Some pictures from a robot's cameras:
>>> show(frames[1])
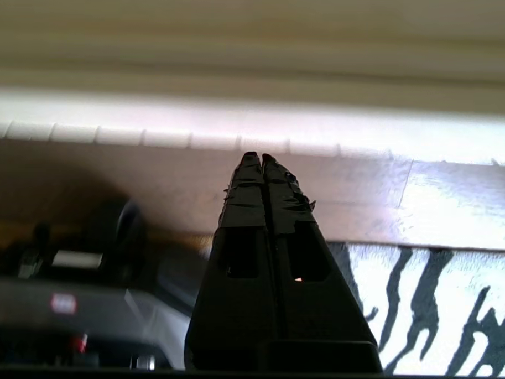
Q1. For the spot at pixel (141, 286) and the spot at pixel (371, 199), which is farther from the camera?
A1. spot at pixel (371, 199)

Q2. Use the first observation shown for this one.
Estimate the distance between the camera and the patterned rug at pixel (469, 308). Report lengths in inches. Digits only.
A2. 28.4

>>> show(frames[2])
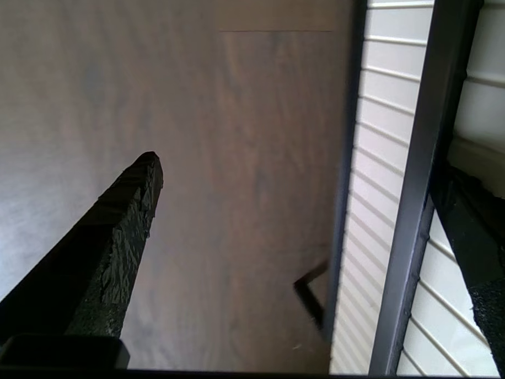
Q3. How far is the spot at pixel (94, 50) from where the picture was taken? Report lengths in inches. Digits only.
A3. 12.2

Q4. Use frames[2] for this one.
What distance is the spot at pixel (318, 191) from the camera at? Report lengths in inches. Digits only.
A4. 17.4

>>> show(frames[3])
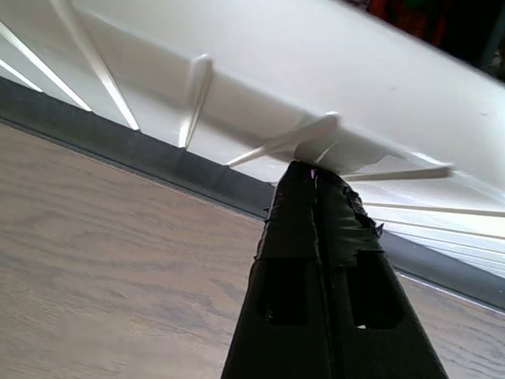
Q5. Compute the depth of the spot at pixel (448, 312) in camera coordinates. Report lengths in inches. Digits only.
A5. 21.1

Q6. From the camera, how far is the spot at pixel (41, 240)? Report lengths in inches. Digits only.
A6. 18.0

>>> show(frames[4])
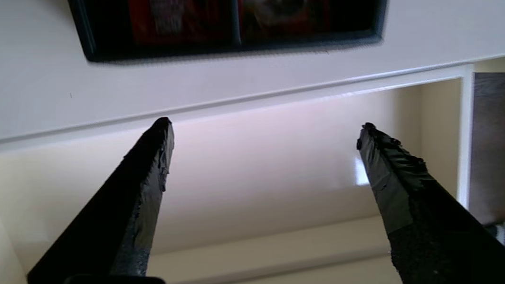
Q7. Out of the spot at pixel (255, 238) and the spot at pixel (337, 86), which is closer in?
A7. spot at pixel (337, 86)

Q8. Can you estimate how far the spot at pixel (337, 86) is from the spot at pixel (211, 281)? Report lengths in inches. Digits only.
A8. 9.8

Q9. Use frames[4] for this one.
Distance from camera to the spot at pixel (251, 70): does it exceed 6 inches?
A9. Yes

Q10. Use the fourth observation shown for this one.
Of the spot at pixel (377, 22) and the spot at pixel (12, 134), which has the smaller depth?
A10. spot at pixel (377, 22)

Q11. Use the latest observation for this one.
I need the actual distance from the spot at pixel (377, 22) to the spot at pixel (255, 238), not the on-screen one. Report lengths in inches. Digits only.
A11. 11.7

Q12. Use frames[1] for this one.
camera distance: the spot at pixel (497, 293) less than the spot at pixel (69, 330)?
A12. No

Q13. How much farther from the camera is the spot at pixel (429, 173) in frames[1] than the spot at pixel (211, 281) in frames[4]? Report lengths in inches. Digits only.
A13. 11.3

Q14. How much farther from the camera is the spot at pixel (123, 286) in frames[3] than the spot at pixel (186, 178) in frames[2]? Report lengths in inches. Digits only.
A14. 3.3

